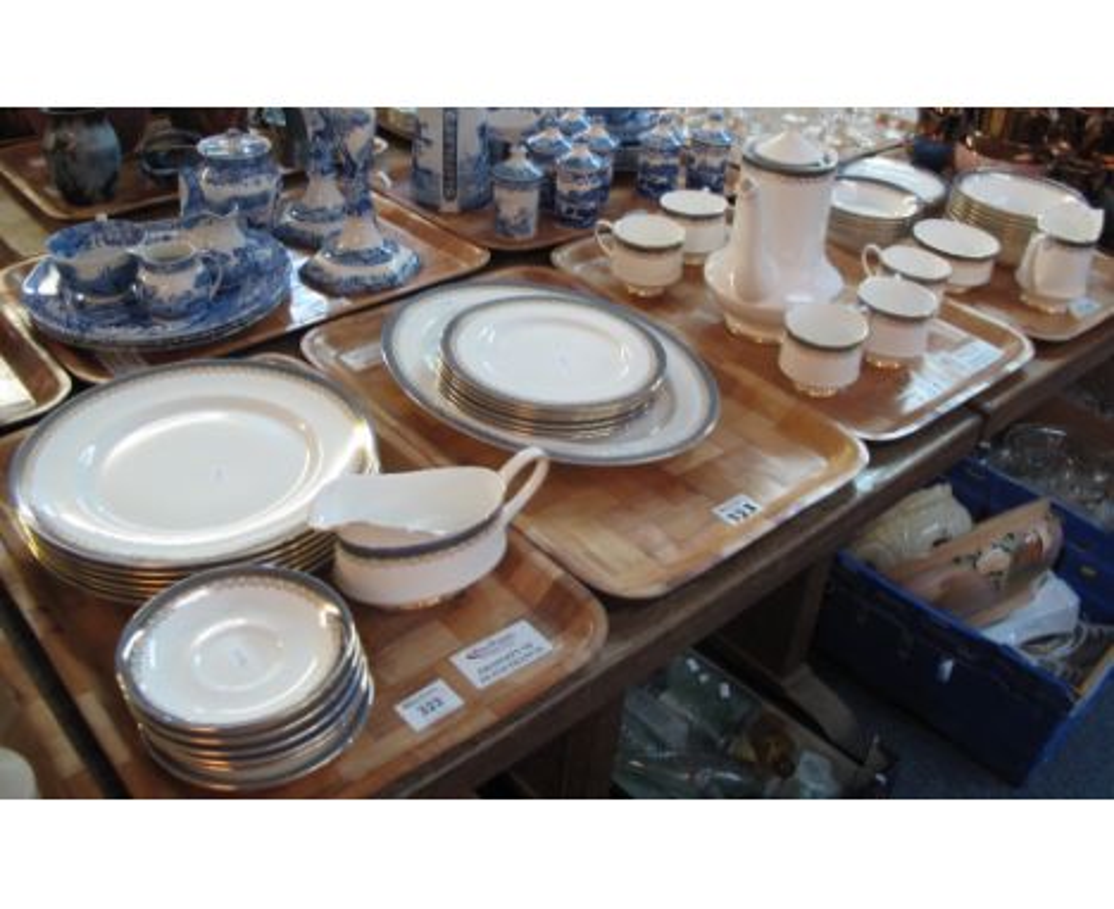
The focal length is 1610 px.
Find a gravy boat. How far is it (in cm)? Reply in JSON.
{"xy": [422, 529], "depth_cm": 115.9}
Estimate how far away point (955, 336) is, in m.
1.513
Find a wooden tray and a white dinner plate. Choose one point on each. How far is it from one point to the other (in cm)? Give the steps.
Wooden tray: pixel (631, 500), depth ≈ 126.6 cm
White dinner plate: pixel (189, 465), depth ≈ 121.5 cm
Offset across the image ≈ 33.7 cm
Depth offset = 126.6 - 121.5 = 5.1 cm
Straight-line distance = sqrt(offset across the image^2 + depth offset^2) = sqrt(33.7^2 + 5.1^2) = 34.1 cm
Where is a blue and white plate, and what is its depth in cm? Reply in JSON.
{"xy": [151, 329], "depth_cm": 137.7}
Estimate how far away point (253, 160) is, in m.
1.519
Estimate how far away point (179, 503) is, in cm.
117.8
